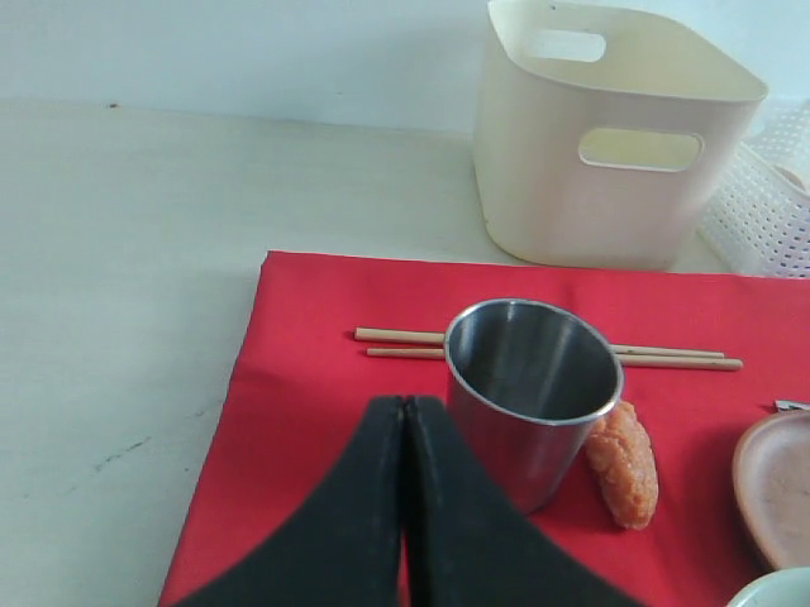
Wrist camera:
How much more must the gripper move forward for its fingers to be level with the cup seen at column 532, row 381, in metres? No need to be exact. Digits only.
0.18
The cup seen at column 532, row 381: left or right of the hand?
right
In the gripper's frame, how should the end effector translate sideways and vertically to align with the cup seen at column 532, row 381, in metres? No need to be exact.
right by 0.06, down by 0.09
